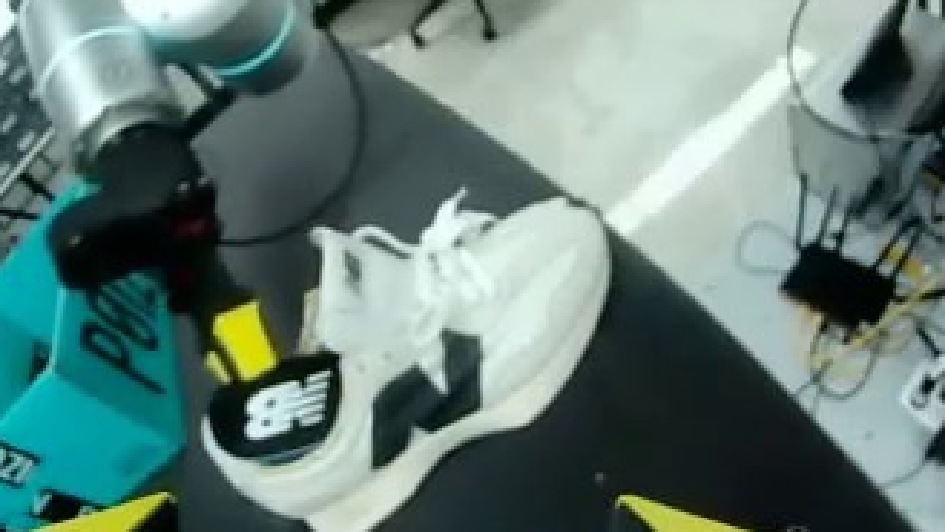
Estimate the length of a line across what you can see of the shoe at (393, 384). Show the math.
Physical size ≈ 23.8 cm
Opposite edges: (308, 522), (496, 219)
Apparent size = √((496 - 308)² + (522 - 219)²) = 357 px
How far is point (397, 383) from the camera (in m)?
0.347
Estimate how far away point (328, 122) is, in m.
0.762
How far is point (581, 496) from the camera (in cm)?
32.3
